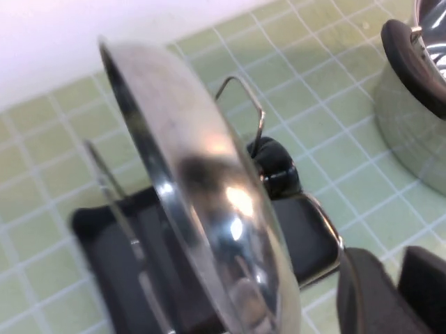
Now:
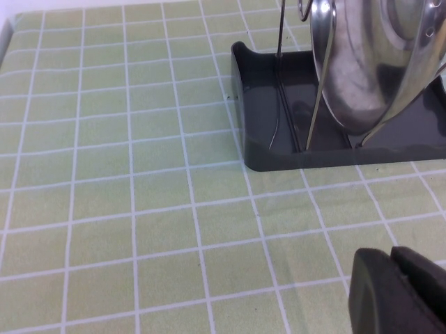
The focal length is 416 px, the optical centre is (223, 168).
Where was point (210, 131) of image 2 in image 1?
[82, 332]
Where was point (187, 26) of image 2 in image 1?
[8, 163]
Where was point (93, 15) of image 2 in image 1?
out of view
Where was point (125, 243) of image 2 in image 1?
out of view
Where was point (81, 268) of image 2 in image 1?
out of view
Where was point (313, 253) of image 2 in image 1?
out of view
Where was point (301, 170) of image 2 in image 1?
out of view
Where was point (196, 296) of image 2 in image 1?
out of view
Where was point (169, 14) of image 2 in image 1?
out of view
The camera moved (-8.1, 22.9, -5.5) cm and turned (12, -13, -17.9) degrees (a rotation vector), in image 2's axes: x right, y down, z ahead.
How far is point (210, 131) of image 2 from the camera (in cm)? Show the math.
Match in image 1: (82, 332)
Lens distortion: small
Without the rotation = (82, 332) rotated by (-12, 13, 17.9) degrees = (114, 386)
Shift in y = 386 − 131 = 255 px
Pixels from centre = 386 − 168 = 218 px
Depth = (focal length × move down − pixels from centre × move ahead) ÷ shift = (416 × 22.9 − 218 × (-5.5)) ÷ 255 = (9526.4 − (-1199)) ÷ 255 = 10725.4 ÷ 255 = 42.1 cm
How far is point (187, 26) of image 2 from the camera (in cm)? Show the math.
Match in image 1: (8, 163)
Lens distortion: small
Without the rotation = (8, 163) rotated by (-12, 13, 17.9) degrees = (113, 200)
Shift in y = 200 − 26 = 174 px
Pixels from centre = 200 − 168 = 32 px
Depth = (focal length × move down − pixels from centre × move ahead) ÷ shift = (416 × 22.9 − 32 × (-5.5)) ÷ 174 = (9526.4 − (-176)) ÷ 174 = 9702.4 ÷ 174 = 55.8 cm
